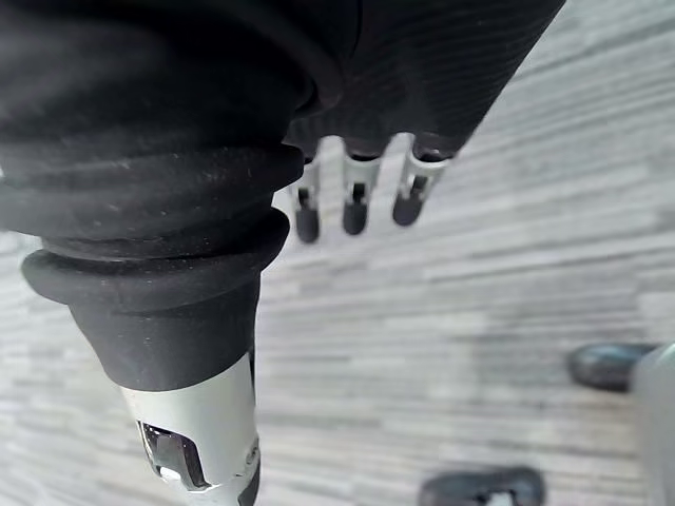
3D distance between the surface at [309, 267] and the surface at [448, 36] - 57.8 cm
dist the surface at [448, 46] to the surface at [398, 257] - 48.1 cm
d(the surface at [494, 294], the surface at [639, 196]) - 20.3 cm
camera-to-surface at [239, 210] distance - 5.7 cm
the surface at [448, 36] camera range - 7.0 cm
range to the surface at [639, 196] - 38.6 cm
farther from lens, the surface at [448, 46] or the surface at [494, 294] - The surface at [494, 294]
